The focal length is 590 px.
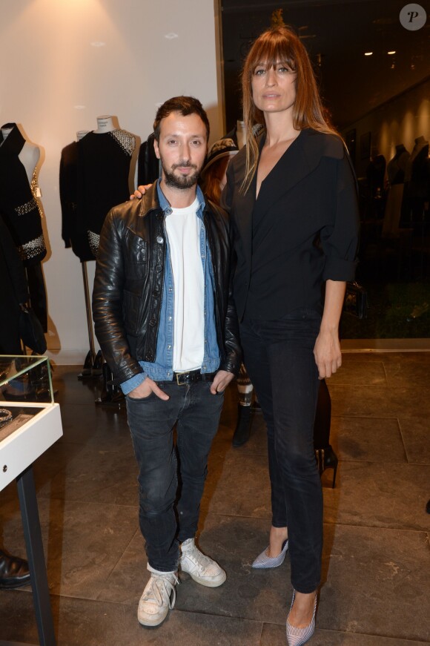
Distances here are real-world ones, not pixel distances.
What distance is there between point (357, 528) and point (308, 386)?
3.15 ft

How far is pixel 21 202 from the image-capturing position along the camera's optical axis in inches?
147

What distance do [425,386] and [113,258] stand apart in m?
2.95

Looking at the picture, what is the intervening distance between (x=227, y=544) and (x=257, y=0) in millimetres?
4111

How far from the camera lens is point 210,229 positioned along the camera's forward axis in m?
1.83

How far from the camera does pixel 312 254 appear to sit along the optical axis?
180 cm

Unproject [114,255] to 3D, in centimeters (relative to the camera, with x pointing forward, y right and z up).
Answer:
(176, -30, 20)

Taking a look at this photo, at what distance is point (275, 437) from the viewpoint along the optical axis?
71.3 inches

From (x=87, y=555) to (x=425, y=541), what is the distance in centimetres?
132

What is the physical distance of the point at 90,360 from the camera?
183 inches

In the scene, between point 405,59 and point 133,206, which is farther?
point 405,59

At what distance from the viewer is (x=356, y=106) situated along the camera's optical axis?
4.73 meters

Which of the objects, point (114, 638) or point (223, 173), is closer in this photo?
point (114, 638)

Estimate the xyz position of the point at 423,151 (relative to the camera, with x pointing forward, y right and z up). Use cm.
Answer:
(483, 172, 141)

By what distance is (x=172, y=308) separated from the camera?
1.78 meters

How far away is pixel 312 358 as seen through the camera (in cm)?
180

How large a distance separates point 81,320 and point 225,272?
3.25m

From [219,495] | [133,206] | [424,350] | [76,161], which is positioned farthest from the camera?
[424,350]

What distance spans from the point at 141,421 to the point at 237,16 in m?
3.93

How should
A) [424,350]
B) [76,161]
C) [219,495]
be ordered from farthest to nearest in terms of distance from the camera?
1. [424,350]
2. [76,161]
3. [219,495]

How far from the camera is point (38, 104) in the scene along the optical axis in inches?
181

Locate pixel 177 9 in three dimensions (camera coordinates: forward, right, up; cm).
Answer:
(434, -28, 232)

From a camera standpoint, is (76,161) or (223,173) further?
(76,161)
